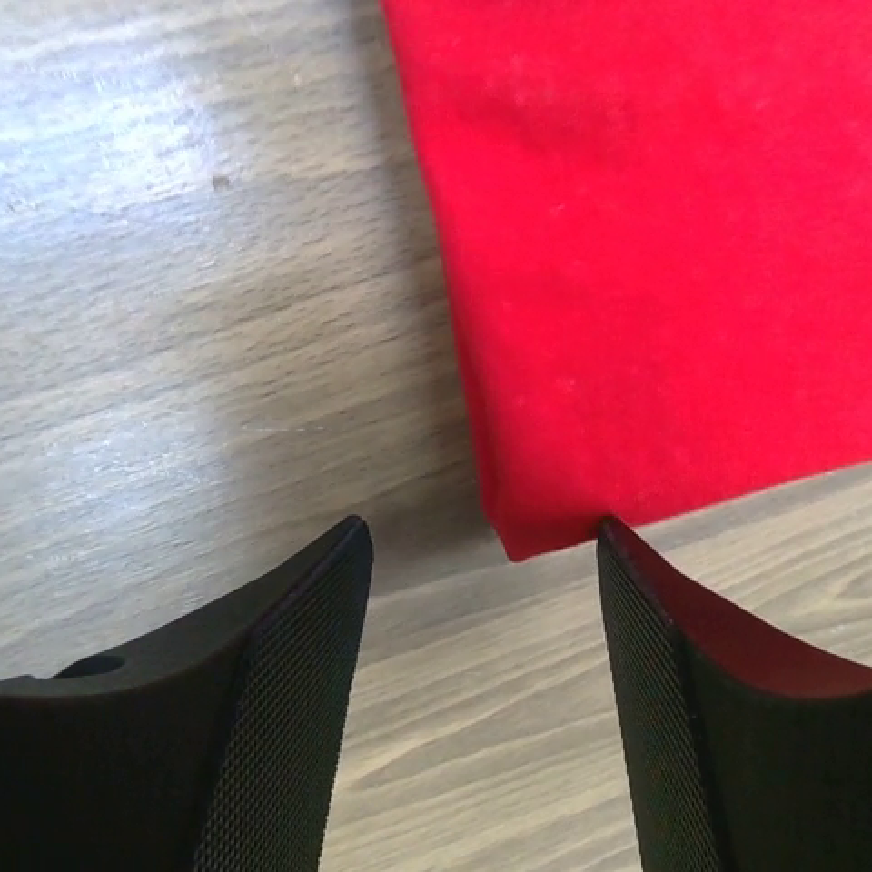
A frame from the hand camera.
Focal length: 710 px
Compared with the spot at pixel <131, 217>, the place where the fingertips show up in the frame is lower.
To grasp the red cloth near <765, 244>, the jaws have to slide right.
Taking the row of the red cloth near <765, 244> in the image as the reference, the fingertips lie below it.
